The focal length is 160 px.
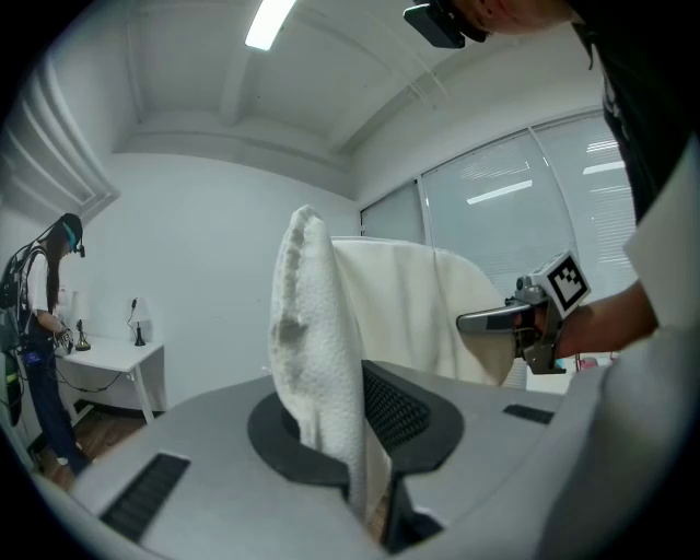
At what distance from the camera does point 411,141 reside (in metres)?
1.610

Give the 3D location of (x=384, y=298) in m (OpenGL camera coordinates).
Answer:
(0.036, -0.019, -0.165)

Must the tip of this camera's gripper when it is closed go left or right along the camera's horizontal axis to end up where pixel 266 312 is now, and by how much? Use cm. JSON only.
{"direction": "left", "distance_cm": 83.5}

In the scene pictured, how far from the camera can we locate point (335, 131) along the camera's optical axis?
206.9cm

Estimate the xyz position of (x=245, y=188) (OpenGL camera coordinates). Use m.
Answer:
(-1.105, 0.973, -1.463)

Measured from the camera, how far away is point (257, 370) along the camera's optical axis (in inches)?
55.70

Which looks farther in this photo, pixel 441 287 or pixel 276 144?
pixel 276 144

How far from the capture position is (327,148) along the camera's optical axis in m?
2.263

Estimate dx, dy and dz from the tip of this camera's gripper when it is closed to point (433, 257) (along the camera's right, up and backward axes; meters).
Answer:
(0.113, 0.085, -0.111)

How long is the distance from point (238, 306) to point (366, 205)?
1980 millimetres

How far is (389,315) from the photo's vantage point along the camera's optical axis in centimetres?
16.1

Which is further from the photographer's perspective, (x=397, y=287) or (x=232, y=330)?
(x=232, y=330)

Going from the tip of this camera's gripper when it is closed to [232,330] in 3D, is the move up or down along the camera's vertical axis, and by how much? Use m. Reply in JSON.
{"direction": "down", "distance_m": 0.427}

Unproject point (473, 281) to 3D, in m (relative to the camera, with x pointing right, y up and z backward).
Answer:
(0.187, -0.003, -0.216)

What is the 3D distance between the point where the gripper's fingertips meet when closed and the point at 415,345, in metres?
0.084

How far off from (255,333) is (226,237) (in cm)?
96.7

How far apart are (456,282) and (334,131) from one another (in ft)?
9.903

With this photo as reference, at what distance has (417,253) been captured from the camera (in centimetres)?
21.0

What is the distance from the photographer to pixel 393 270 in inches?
7.05

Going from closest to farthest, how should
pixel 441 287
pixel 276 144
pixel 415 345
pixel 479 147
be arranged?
pixel 415 345
pixel 441 287
pixel 479 147
pixel 276 144

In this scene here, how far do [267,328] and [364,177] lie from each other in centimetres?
237.5

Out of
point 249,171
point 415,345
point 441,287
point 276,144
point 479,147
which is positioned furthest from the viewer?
point 276,144

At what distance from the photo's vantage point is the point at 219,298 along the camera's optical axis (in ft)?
4.229

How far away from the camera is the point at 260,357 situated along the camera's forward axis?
144.8 centimetres

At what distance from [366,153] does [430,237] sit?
1.823 metres

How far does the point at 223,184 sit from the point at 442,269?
6.738 feet

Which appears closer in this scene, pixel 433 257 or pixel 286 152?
pixel 433 257
